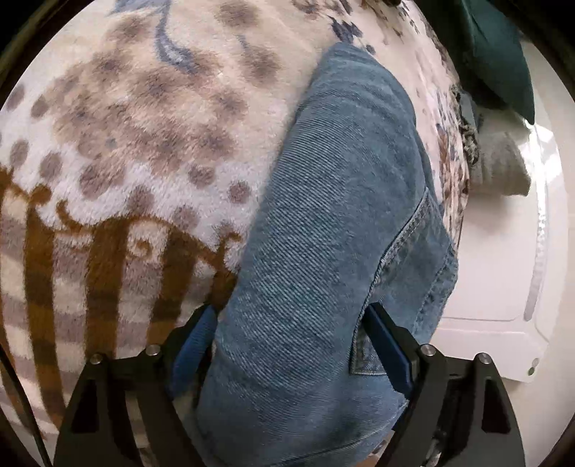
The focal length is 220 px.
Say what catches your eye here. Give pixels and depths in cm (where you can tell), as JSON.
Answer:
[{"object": "grey pillow", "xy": [500, 169]}, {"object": "dark green cloth", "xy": [496, 54]}, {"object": "folded jeans", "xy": [323, 223], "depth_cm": 8.7}]

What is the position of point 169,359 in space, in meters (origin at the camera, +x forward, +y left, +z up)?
(0.063, 0.043, -0.042)

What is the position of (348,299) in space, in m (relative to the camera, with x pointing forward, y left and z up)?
(0.091, -0.026, -0.025)

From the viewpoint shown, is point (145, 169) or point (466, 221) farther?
point (466, 221)

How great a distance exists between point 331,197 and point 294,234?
0.88 inches

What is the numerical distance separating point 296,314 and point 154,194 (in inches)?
3.05

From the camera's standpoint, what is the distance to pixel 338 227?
0.291 feet

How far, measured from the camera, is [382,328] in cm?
8.8

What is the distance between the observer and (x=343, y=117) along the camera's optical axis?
0.095 metres

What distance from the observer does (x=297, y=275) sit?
83 mm

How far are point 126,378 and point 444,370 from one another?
0.378 ft

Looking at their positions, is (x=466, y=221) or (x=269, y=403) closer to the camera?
(x=269, y=403)

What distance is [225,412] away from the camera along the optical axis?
7.4cm

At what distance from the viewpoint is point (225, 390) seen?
7.6 cm

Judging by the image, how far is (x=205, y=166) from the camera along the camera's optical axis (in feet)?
0.301

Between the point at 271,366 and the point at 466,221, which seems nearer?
the point at 271,366

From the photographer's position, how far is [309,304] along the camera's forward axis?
0.082 m

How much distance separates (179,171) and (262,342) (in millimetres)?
80
